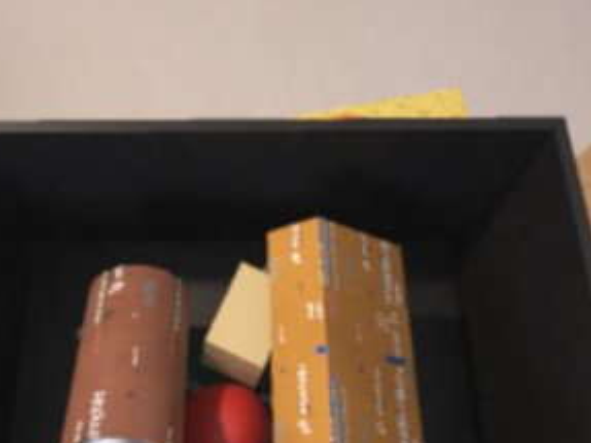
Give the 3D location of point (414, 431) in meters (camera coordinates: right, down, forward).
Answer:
(0.070, 0.124, 0.425)

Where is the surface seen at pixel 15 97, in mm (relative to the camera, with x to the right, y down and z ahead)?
(-690, -303, 1571)

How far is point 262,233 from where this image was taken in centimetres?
57.6

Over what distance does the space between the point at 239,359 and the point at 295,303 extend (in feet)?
0.170

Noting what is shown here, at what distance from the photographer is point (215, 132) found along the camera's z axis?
1.280 feet

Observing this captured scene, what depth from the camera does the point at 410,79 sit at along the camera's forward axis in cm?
168.1

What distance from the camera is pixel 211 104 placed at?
161.1 cm

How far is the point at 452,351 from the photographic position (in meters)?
0.580

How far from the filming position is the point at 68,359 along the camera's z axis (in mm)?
548

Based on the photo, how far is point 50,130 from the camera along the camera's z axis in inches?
14.90

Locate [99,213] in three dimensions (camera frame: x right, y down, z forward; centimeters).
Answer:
(-15.3, -0.7, 51.2)

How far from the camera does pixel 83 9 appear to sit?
167.0cm

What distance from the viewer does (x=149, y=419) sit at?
1.174 ft
